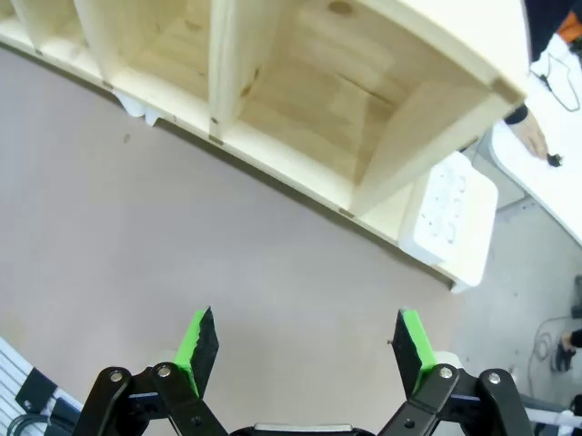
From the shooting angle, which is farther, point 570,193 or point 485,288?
point 485,288

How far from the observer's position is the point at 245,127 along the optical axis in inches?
15.93

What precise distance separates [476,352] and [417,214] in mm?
1486

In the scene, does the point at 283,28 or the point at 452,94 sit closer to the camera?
the point at 452,94

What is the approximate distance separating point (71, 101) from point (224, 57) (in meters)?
0.355

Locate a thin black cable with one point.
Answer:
[550,75]

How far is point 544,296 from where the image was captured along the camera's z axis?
168.2 centimetres

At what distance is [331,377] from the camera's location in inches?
16.48

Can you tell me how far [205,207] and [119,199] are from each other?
0.125 meters

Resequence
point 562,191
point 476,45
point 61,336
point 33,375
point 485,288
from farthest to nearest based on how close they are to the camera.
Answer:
point 485,288, point 562,191, point 33,375, point 61,336, point 476,45

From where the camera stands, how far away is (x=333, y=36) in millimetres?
387

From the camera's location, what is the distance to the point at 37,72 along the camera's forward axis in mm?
423

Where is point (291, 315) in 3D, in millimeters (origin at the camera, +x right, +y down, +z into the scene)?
(-1, 121, 429)

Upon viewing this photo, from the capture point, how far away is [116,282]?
1.270ft

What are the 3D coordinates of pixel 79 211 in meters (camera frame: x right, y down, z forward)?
(-0.298, -0.020, 0.396)

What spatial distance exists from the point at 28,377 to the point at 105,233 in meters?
0.353

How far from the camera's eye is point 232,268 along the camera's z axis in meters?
0.428

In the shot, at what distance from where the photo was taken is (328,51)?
0.413m
